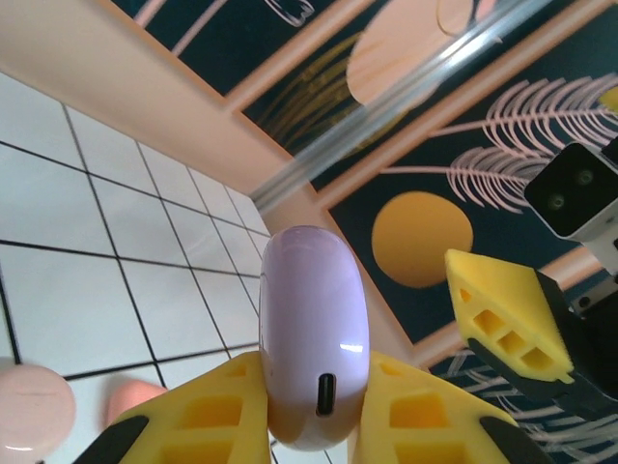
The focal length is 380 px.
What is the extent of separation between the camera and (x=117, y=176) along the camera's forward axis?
412mm

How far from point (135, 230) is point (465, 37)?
67.6 centimetres

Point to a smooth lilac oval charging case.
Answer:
(315, 330)

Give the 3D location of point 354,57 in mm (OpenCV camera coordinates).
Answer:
(78, -289, 623)

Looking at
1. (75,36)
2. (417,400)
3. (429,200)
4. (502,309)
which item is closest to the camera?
(417,400)

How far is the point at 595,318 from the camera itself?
17.8 centimetres

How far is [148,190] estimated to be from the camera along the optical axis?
0.449 metres

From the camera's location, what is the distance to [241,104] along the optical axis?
0.588m

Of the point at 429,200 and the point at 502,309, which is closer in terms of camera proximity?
the point at 502,309

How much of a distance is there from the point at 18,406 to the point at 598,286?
11.54 inches

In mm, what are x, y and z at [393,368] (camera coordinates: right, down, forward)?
(18, 27, 78)

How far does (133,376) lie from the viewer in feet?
0.912

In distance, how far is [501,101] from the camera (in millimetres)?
688

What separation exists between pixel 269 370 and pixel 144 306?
11.62 inches

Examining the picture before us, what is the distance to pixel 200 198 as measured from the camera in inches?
22.04

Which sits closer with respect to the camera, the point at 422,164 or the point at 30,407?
the point at 30,407

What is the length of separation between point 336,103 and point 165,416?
0.701 meters

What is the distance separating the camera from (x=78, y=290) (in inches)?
11.09
